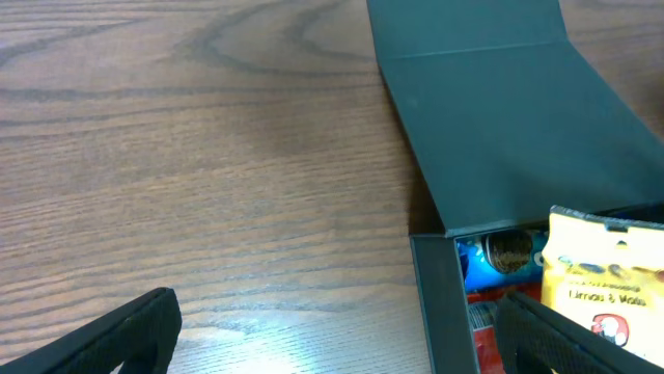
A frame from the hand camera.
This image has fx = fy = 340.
- If the image were spun a whole turn in its own plane, would the blue packet seen at 501,255 lie to the left or right of the yellow packet seen at 603,254?
- left
- Is the lid seen at 531,141 less or more of a hazard to an arm working on the right side of the view than to one on the left?
- more
- If a robot misplaced the yellow packet seen at 603,254 onto the blue packet seen at 501,255's location, which direction in the image fixes it, right or left?
- right
- If the image is read out row by row starting from the top, is the lid seen at 531,141 reached after the blue packet seen at 501,255?
- no
